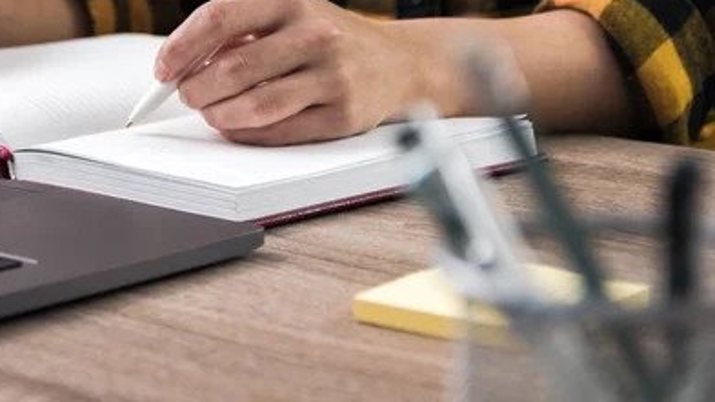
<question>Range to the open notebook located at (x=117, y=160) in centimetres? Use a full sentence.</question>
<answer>Seen from the camera, the open notebook located at (x=117, y=160) lies at a depth of 84.3 centimetres.</answer>
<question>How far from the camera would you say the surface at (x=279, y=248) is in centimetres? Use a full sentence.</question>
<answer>The range from the camera to the surface at (x=279, y=248) is 79.0 centimetres.</answer>
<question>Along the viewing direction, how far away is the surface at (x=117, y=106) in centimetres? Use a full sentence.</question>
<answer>Looking through the camera, the surface at (x=117, y=106) is about 96.3 centimetres away.</answer>
